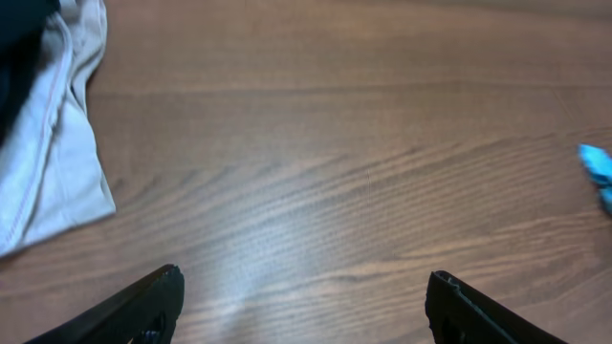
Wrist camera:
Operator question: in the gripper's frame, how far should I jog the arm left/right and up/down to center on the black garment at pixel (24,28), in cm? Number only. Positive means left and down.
(19.5, -6.8)
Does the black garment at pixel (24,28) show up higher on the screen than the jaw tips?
yes
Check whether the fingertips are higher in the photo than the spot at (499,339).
yes
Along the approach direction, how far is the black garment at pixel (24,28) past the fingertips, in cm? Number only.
16.3
